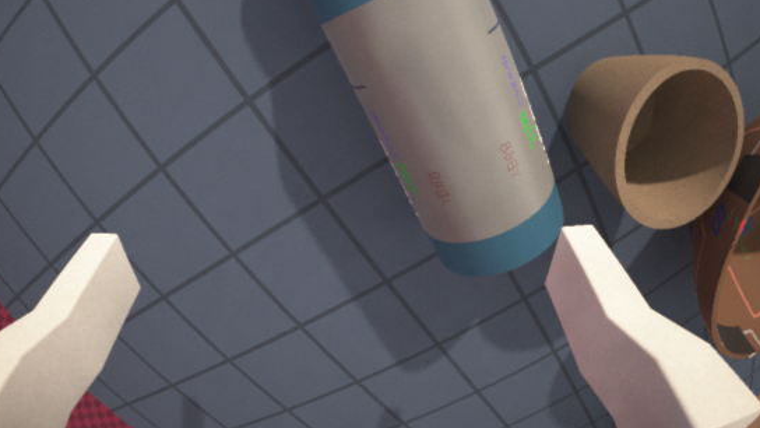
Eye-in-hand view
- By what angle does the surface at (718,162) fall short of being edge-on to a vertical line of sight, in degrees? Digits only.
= 5
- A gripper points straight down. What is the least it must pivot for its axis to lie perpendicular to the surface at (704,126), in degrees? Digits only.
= 82
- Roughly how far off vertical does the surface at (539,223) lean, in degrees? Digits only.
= 63
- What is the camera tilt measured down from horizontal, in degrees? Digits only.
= 63
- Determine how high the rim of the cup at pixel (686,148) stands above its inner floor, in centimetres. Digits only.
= 4.6
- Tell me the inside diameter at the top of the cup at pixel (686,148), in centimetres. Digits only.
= 5.2
